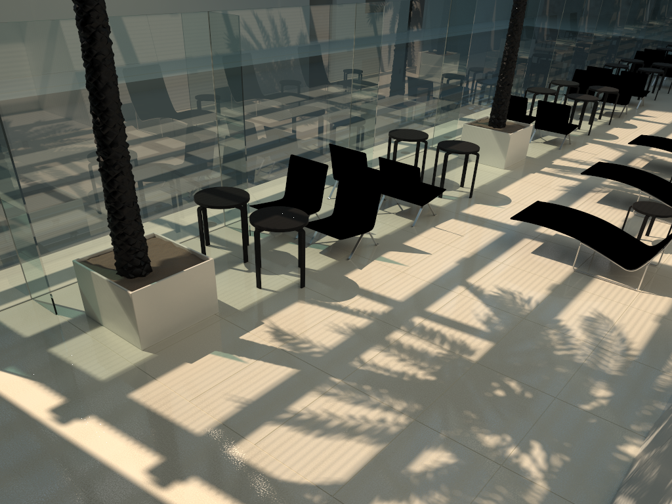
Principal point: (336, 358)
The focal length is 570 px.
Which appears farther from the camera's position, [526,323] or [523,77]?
[523,77]

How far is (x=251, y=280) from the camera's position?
22.7 ft

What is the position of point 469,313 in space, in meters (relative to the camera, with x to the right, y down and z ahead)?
(1.51, -0.51, 6.49)

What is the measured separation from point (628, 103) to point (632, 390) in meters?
12.7

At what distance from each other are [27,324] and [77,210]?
4.58 feet

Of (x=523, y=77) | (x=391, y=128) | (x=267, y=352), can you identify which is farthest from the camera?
(x=523, y=77)

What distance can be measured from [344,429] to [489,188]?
22.2 ft

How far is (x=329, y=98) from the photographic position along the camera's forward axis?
885 centimetres

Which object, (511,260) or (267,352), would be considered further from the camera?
(511,260)

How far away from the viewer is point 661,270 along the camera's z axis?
24.9 feet

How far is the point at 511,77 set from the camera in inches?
415

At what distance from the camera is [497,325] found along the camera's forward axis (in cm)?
631

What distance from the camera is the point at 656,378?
5.61 m

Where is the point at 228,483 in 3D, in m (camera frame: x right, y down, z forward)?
(-0.81, 0.94, 4.32)

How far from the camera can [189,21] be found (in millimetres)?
6530

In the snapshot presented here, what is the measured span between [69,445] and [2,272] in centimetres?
254

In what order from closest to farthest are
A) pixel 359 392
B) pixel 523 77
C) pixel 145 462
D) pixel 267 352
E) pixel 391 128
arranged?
pixel 145 462 → pixel 359 392 → pixel 267 352 → pixel 391 128 → pixel 523 77

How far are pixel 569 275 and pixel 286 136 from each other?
4.47 metres

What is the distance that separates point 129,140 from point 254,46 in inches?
85.9

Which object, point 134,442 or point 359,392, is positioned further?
point 359,392

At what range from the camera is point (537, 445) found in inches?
188

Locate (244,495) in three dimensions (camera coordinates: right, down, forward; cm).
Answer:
(-68, 101, 423)

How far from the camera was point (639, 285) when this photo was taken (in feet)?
23.0
